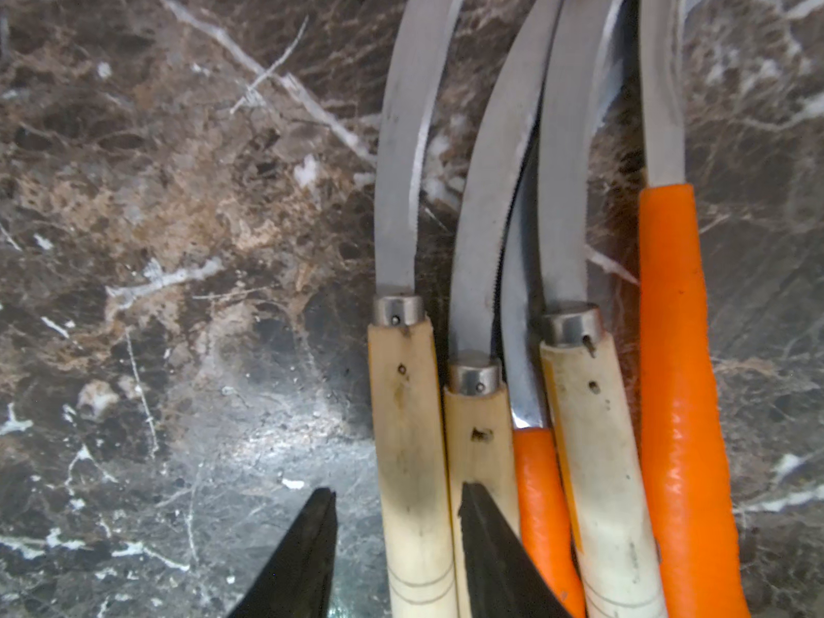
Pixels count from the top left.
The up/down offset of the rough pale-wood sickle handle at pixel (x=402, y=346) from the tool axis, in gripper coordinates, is 1.3 inches up.
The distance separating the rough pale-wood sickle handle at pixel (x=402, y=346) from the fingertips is 1.6 inches.
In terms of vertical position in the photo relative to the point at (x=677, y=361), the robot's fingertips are further down.
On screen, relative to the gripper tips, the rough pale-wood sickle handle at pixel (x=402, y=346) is higher.
